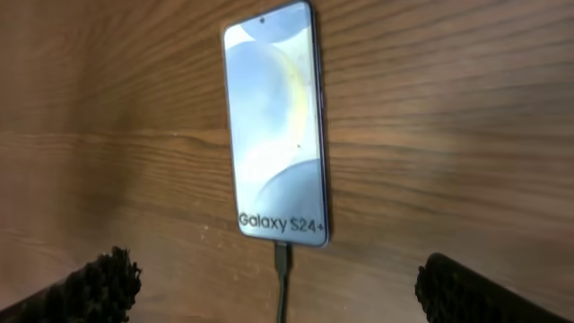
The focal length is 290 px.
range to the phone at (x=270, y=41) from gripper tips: 15.1cm.
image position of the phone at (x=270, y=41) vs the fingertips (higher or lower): Higher.
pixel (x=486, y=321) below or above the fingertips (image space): Below.
